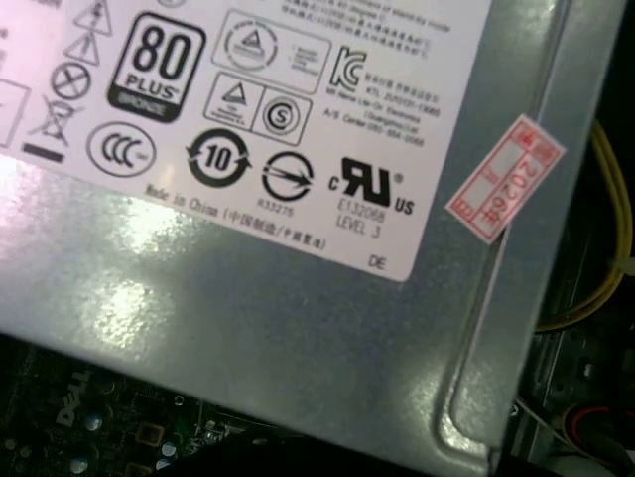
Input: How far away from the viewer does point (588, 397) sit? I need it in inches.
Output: 7.6 inches
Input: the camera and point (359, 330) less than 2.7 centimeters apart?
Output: nope
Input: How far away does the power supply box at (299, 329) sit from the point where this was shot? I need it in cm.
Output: 4.5 centimeters
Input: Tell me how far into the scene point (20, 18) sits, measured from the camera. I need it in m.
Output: 0.046 meters
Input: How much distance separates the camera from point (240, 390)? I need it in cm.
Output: 4.4 centimeters
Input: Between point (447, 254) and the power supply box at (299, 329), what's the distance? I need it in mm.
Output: 19 millimeters
